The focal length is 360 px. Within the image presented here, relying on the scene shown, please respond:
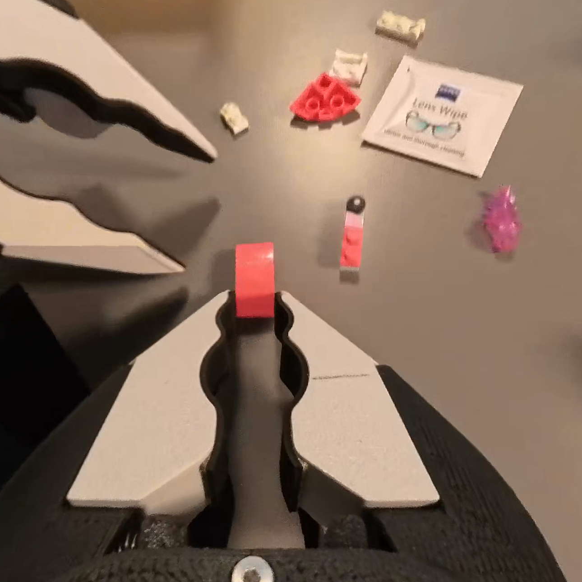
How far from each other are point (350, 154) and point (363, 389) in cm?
12.8

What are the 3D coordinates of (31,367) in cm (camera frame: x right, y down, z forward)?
(-19.4, 5.8, 24.9)

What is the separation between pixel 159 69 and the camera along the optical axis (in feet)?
0.696

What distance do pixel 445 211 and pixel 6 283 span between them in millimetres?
1187

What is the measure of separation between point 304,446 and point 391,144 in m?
0.151

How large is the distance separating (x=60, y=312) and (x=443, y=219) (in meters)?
0.178

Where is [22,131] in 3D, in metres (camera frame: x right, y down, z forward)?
(-0.156, -0.091, 0.206)

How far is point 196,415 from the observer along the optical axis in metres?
0.077

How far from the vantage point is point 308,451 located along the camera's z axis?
7.0 centimetres

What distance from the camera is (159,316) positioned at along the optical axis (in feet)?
0.521

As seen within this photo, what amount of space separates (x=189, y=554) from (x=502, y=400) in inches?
5.03

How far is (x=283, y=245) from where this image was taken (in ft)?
0.548

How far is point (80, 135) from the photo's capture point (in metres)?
0.172

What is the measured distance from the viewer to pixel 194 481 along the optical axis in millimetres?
64

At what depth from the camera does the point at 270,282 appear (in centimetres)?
15.1

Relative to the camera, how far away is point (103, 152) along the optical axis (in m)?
0.195

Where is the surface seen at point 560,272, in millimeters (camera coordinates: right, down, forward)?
(103, -5, 153)
